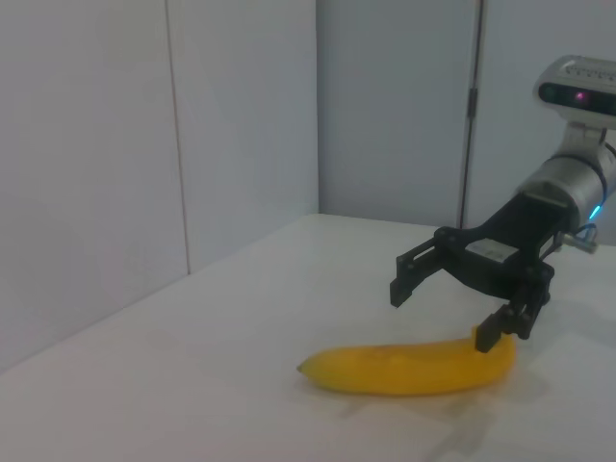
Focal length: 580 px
Prompt: Find the distance between the spot at pixel column 366, row 199 and the camera.
Response: 39.9 inches from the camera.

Prompt: depth of the spot at pixel column 136, row 243
Response: 25.3 inches from the camera.

Prompt: please estimate depth for the spot at pixel column 474, row 353
Response: It's roughly 18.5 inches from the lens.

Prompt: The spot at pixel column 173, row 184 is how far from the camera?
Response: 26.9 inches from the camera.

